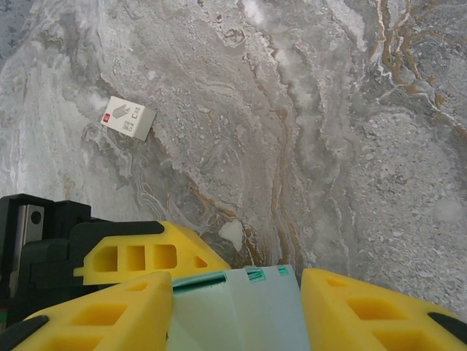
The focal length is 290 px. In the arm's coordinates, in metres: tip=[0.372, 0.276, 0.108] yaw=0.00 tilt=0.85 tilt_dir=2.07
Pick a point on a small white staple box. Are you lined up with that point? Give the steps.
Small white staple box: pixel (130, 118)
Spot straight below the gripper: (310, 270)
Offset right in the image ≈ -0.148 m
Offset up in the image ≈ 0.131 m
Image right, in the arm's axes = (cos(yaw), sin(yaw)) = (cos(0.00), sin(0.00)) = (1.000, 0.000)
Image up, in the arm's axes = (-sin(yaw), cos(yaw)) = (0.000, 1.000)
Move = offset right × image right + offset up × image up = -0.148 × (1.000, 0.000) + 0.131 × (0.000, 1.000) = (-0.148, 0.131) m
Goal = tip + move = (0.372, 0.276) + (-0.148, 0.131) = (0.224, 0.407) m
Distance to move = √((-0.148)² + 0.131²) = 0.198 m
Lined up (within 0.02 m)? 0.198 ≥ 0.02, so no
